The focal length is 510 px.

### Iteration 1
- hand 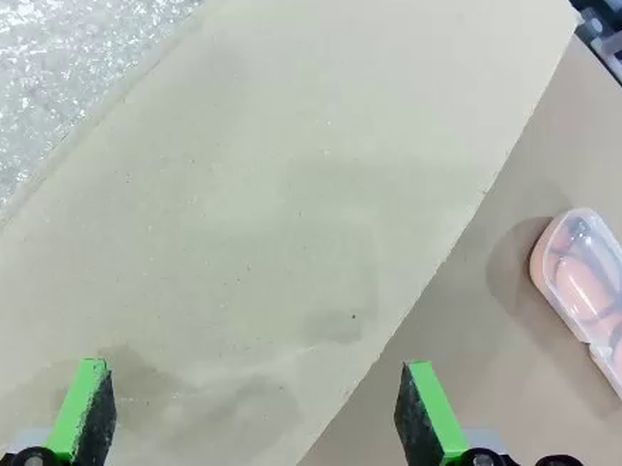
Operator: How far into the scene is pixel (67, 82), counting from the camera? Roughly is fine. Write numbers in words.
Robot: Twenty-two centimetres.
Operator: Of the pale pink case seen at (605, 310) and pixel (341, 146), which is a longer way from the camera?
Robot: The pale pink case seen at (605, 310).
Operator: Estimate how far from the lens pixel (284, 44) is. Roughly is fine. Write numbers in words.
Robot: Sixteen centimetres.
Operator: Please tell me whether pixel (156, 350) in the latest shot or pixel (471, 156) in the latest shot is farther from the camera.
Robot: Pixel (471, 156) in the latest shot.

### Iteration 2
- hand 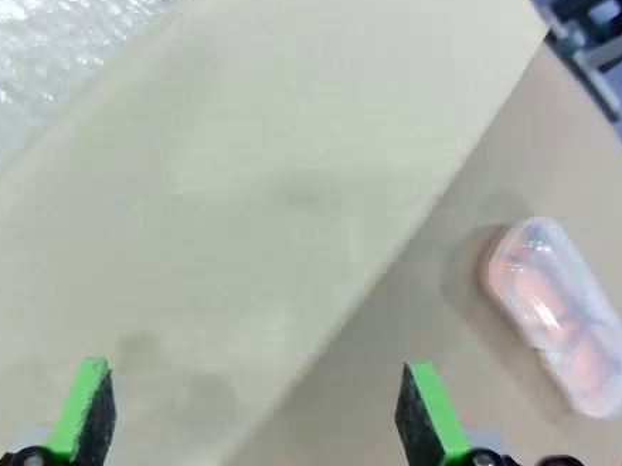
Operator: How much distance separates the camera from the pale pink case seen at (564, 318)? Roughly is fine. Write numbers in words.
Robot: Thirty-four centimetres.

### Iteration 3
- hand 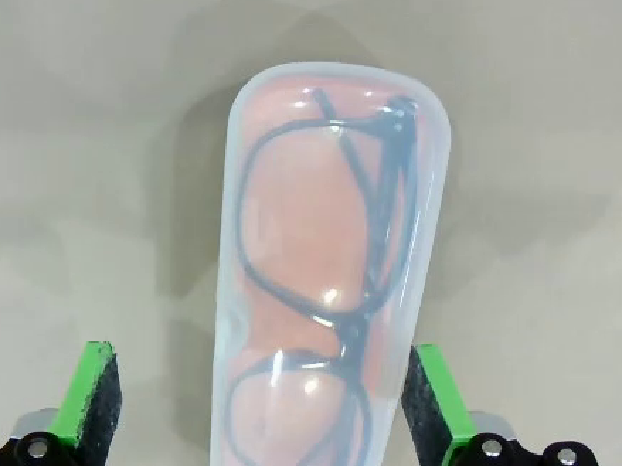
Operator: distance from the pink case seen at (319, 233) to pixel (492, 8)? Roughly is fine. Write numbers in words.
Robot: Nine centimetres.
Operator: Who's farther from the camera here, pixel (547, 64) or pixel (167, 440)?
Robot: Pixel (167, 440).
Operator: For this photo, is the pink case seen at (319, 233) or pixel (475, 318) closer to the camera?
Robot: The pink case seen at (319, 233).
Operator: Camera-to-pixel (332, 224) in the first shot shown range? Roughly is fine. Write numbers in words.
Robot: Seventeen centimetres.

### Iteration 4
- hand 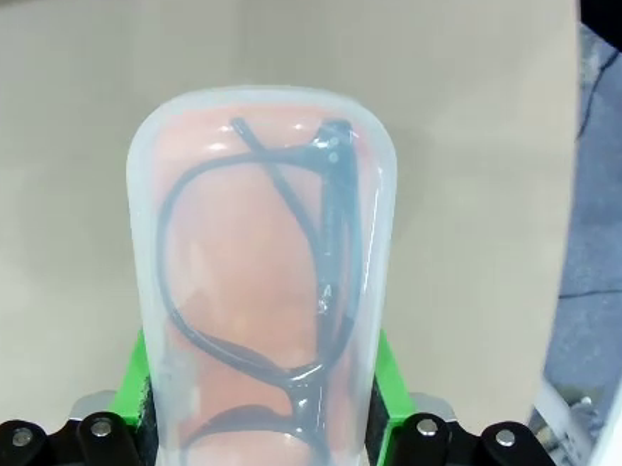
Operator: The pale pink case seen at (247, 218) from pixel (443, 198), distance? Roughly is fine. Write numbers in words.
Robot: Sixteen centimetres.
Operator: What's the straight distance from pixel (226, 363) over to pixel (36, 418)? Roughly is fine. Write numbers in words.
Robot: Twenty-two centimetres.
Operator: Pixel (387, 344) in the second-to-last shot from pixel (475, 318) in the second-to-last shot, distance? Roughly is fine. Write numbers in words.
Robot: Four centimetres.
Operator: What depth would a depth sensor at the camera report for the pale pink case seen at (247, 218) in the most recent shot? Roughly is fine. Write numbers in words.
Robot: Eleven centimetres.
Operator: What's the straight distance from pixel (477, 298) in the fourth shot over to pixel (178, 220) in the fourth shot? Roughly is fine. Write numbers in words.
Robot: Twenty-one centimetres.
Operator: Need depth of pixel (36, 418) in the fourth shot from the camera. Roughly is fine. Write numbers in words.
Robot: Twenty-six centimetres.
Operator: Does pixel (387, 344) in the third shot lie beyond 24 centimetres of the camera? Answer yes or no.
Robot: No.
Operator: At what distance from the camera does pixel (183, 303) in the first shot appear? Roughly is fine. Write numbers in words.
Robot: Fifteen centimetres.
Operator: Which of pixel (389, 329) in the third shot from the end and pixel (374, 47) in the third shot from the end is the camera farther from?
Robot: Pixel (389, 329) in the third shot from the end.
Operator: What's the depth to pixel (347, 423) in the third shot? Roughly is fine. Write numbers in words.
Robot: Eighteen centimetres.
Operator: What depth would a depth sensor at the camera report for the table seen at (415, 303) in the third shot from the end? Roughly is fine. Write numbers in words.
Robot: Thirty centimetres.
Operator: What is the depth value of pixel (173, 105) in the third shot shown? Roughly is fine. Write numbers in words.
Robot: Fifteen centimetres.
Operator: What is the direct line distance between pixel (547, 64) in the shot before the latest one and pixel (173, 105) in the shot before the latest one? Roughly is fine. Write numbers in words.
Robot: Twelve centimetres.
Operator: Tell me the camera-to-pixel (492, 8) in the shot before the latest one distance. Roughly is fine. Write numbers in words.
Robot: Fifteen centimetres.
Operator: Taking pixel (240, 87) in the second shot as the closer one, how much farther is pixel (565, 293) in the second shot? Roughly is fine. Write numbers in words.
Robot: Sixteen centimetres.
